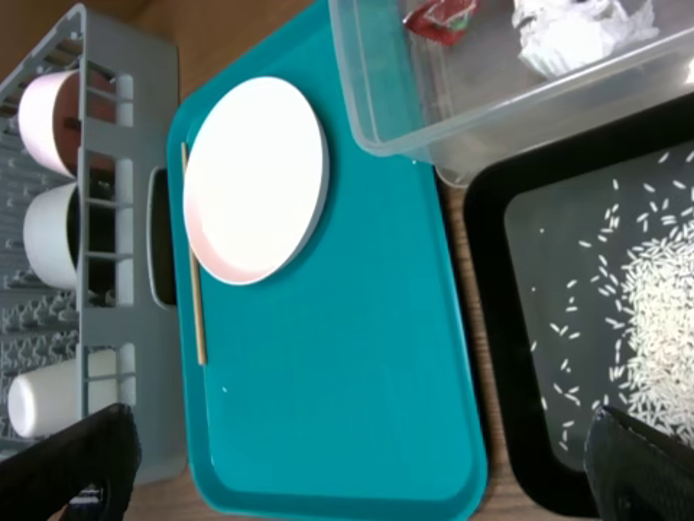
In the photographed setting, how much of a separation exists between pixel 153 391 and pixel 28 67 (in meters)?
0.430

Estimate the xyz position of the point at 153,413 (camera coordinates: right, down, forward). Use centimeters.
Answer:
(-18.9, 15.0, 46.4)

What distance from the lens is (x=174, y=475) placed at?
477 mm

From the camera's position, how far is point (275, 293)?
0.417 m

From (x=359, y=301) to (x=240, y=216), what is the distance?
15.8 centimetres

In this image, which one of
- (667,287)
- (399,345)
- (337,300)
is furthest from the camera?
(337,300)

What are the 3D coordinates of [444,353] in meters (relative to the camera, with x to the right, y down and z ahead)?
(0.065, 0.062, 0.311)

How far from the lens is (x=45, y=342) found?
2.133 ft

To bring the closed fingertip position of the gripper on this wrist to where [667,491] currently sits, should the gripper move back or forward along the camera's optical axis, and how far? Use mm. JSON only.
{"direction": "back", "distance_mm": 25}

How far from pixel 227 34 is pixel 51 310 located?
432 millimetres

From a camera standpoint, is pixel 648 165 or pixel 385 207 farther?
pixel 385 207

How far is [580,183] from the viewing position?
0.267 meters

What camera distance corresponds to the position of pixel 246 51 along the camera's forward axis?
482 mm

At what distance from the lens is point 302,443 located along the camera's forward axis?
15.00 inches

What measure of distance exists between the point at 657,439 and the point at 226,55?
0.524m

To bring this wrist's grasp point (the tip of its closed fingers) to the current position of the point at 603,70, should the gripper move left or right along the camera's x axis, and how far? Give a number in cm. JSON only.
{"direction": "right", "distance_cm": 9.6}

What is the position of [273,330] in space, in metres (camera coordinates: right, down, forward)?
(-0.064, 0.061, 0.414)

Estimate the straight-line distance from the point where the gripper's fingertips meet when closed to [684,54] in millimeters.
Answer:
184

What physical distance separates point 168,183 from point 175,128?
60mm

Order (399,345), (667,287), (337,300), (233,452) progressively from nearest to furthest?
(667,287)
(399,345)
(337,300)
(233,452)

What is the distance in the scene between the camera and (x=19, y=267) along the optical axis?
783 millimetres

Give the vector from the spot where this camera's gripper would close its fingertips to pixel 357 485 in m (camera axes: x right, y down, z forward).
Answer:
(0.006, 0.131, 0.249)

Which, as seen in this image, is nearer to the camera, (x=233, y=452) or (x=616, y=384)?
(x=616, y=384)

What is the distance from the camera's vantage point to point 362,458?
1.127ft

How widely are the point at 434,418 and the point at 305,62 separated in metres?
0.317

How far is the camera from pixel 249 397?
426 millimetres
